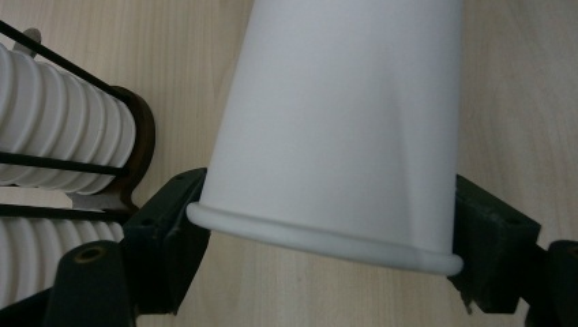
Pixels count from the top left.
- In this picture, how far from the camera is pixel x=352, y=309?
- approximately 171 mm
- What's the z-distance of pixel x=222, y=254 from the camera?
- approximately 204 mm
- Depth reading at pixel x=413, y=301?
- approximately 162 mm
- From the camera, how far is pixel x=499, y=66?
- approximately 173 mm
- How far away from the viewer does pixel x=63, y=113 sit?
- approximately 184 mm
- For this image, determine the depth of pixel x=109, y=214.
- approximately 210 mm
- 140 mm: is pixel x=496, y=210 farther than that from the camera?
- no
- What is the true 3D distance from pixel x=413, y=301 to pixel x=352, y=309?
- approximately 34 mm
